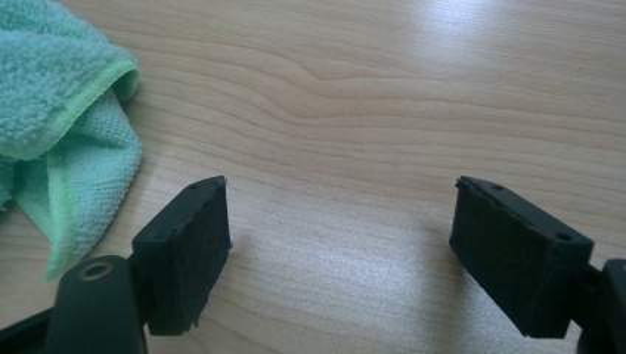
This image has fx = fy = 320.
the depth at the cloth @ (59, 126)? -> Approximately 10.3 centimeters
Based on this photo, what's the distance between the cloth @ (59, 126) and the surface at (296, 86)? -> Approximately 9.0 centimeters
Camera-to-surface at (583, 266) range? -> Approximately 6.0 centimeters
Give me the direct distance from the surface at (563, 33) to the surface at (566, 220). -> Approximately 11.0 centimeters
The surface at (213, 339): more than 7 centimeters from the lens or not? -> Yes
depth from camera for the surface at (563, 33) -> Approximately 16.3 centimeters
quick q: the surface at (566, 220) farther from cam than the surface at (231, 24)? -> No
